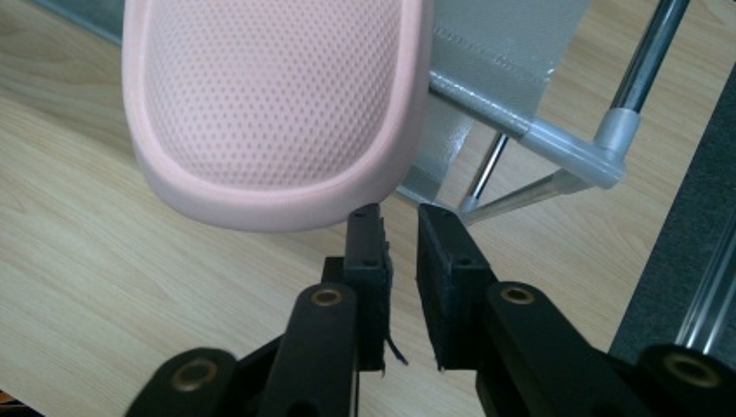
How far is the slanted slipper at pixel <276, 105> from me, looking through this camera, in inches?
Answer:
roughly 4.4 in
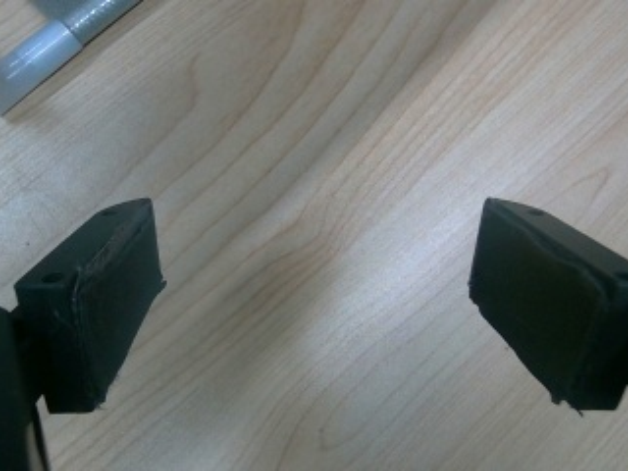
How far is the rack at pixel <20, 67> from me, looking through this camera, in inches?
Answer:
roughly 4.9 in
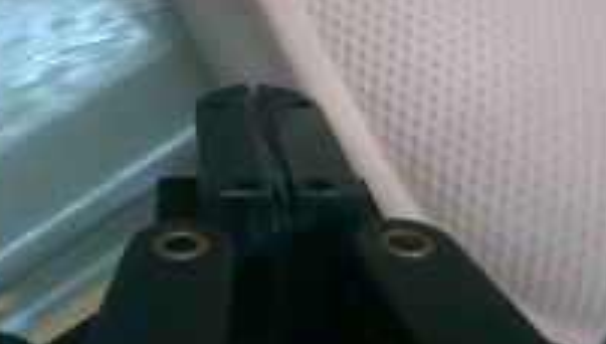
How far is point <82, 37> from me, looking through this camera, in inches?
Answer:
roughly 12.1 in
